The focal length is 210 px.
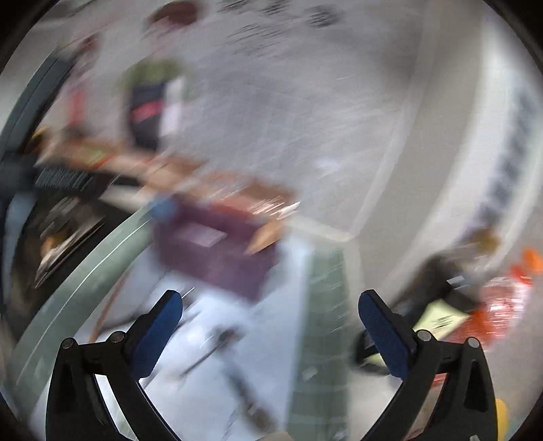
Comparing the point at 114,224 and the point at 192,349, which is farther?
the point at 114,224

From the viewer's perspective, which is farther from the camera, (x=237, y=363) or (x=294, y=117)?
(x=294, y=117)

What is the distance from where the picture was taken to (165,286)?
0.287 meters

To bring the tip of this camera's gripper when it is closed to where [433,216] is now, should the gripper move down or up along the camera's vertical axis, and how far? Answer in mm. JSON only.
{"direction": "up", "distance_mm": 53}

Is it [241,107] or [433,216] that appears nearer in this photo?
[433,216]

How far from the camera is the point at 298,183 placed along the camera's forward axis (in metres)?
0.412

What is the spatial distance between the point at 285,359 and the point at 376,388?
0.526ft

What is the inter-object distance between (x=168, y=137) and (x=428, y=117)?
521mm

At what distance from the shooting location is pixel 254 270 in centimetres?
27.7

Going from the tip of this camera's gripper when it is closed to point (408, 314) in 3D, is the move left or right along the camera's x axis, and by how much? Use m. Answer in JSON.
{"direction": "right", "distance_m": 0.168}

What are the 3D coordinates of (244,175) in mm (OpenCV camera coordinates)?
(-54, -114, 425)

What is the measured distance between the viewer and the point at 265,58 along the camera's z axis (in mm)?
285

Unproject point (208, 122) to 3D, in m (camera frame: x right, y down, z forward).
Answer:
(-0.128, -0.221, 0.374)

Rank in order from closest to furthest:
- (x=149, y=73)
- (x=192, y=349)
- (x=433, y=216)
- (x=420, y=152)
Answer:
(x=433, y=216) < (x=192, y=349) < (x=420, y=152) < (x=149, y=73)

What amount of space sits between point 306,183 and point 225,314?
0.287m

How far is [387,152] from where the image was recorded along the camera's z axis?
13.23 inches

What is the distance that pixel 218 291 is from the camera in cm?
31.0

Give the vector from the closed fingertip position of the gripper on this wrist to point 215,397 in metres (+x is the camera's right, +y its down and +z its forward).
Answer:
(-0.066, 0.161, 0.053)

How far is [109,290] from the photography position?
242 millimetres

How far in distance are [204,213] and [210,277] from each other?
0.340 feet

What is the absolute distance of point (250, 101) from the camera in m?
0.339

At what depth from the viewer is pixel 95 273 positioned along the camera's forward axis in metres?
0.245

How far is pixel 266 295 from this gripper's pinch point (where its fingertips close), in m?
0.212

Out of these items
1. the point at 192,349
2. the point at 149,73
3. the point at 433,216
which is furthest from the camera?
the point at 149,73

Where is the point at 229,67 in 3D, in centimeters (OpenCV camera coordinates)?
(-7.9, -31.1, 30.4)

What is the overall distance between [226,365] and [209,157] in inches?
15.34

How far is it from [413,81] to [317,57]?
18.7 cm
